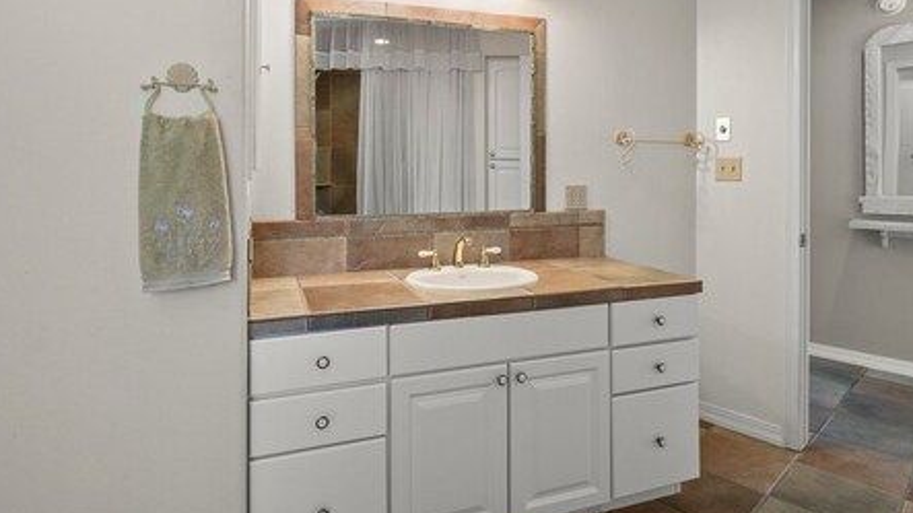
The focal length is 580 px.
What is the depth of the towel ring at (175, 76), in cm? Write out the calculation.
Edges: (140, 87), (218, 89)
Real span: about 19.2 cm
Span in the image = sqrt((218 - 140)^2 + (89 - 87)^2) = 78 px
Distance from the camera = focal length * real span / span in the image = 580 * 19.2 / 78 = 142.8 cm
